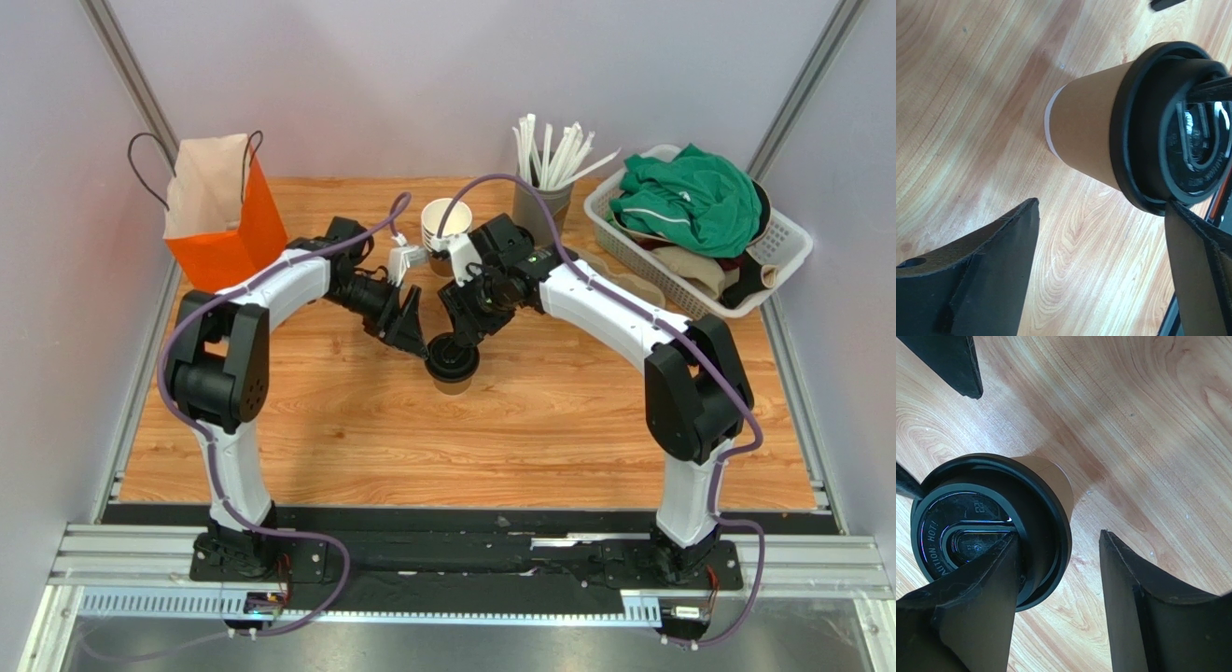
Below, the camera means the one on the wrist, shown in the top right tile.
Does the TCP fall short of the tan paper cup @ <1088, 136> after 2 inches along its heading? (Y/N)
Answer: N
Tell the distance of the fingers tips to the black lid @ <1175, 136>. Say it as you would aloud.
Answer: Two inches
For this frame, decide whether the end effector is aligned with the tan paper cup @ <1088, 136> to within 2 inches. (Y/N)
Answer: Y
